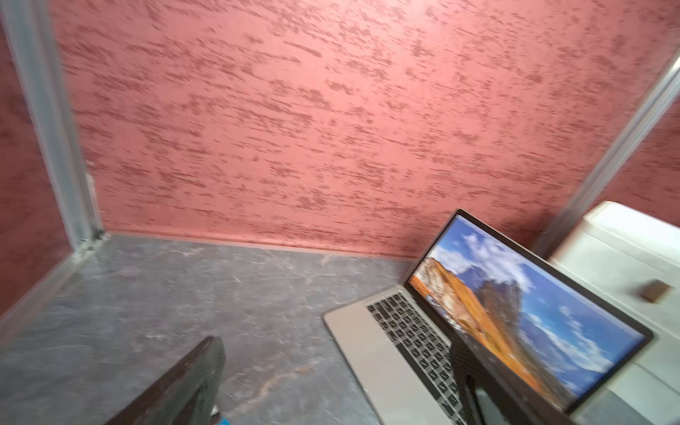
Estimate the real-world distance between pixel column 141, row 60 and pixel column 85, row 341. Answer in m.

roughly 0.385 metres

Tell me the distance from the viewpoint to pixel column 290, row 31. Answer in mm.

roughly 388 millimetres

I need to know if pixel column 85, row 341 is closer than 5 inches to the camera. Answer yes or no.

no

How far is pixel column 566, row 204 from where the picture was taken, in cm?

roughly 70.9 centimetres

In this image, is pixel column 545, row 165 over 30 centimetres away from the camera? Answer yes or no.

yes

